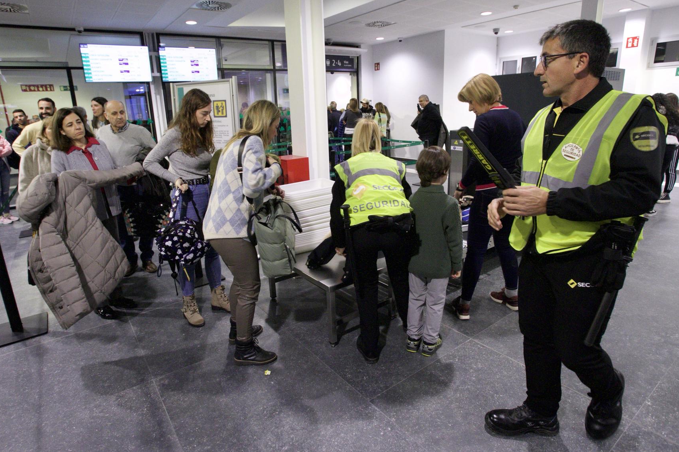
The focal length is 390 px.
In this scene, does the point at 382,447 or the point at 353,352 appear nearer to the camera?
the point at 382,447

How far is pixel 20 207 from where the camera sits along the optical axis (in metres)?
2.23

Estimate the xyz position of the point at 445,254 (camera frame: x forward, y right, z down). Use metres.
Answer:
(2.30, 0.62, 0.16)

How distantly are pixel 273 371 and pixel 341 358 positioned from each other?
42 centimetres

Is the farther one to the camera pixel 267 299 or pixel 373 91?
pixel 373 91

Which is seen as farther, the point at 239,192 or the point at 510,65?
the point at 510,65

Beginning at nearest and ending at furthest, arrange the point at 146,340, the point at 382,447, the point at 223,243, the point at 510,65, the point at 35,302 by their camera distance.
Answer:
the point at 382,447, the point at 223,243, the point at 146,340, the point at 35,302, the point at 510,65

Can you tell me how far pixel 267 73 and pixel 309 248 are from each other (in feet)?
30.2

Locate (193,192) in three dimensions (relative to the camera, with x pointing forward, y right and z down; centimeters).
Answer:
(274, -105, -24)

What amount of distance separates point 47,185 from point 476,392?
277cm

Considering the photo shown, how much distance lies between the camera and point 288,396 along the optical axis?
214cm

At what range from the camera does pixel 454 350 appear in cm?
254

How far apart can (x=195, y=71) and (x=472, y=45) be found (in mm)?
7636

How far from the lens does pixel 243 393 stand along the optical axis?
2.18 metres

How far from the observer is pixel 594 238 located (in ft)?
4.61

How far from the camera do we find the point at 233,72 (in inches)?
401

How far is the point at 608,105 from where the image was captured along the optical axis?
134 cm

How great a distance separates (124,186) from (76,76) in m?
7.27

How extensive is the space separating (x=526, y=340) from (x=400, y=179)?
106 centimetres

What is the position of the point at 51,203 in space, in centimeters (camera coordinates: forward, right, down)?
(238, -181, -14)

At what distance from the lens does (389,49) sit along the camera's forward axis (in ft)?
38.7

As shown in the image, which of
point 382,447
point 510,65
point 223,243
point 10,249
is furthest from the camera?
point 510,65

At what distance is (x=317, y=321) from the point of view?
2.88 m
